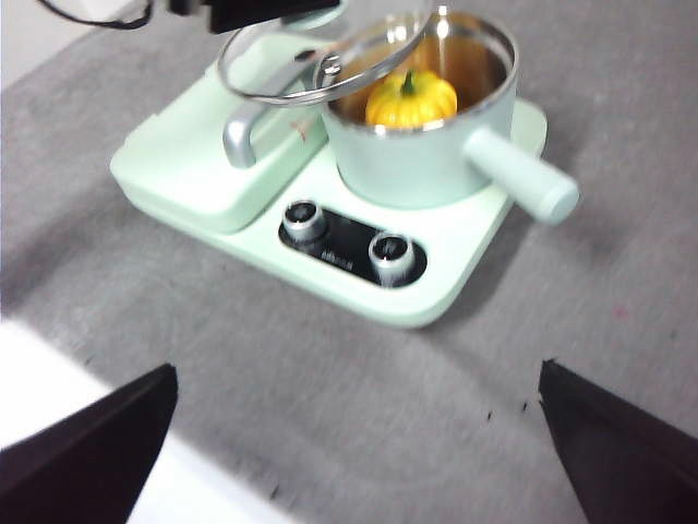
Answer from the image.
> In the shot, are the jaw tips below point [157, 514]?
no
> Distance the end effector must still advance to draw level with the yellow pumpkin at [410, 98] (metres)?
0.324
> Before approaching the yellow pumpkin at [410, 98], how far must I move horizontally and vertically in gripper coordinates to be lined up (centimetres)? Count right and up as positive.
(+4.4, +4.9)
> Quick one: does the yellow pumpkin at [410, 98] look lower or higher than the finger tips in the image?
higher
